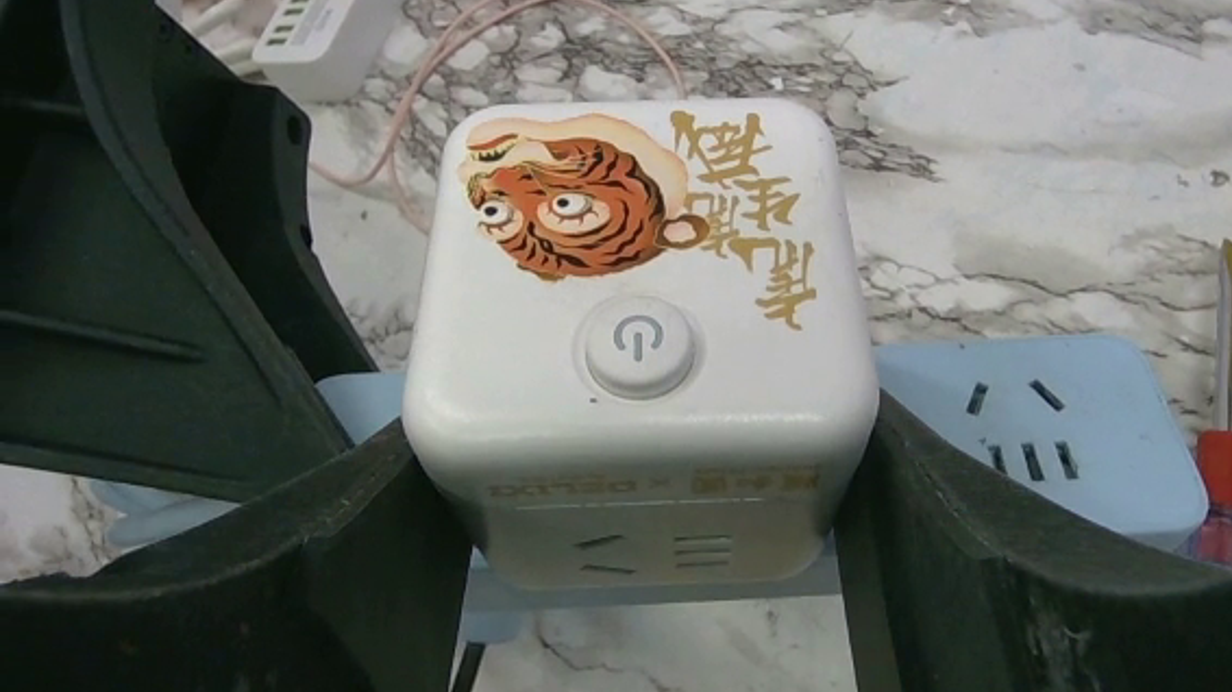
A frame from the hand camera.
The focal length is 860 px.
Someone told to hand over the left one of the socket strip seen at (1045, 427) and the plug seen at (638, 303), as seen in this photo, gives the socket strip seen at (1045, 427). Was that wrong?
Yes.
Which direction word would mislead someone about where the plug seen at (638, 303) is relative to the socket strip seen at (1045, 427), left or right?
Right.
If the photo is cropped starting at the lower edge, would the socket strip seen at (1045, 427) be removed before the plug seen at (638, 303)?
Yes.
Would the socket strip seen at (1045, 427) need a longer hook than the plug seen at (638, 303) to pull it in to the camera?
Yes.
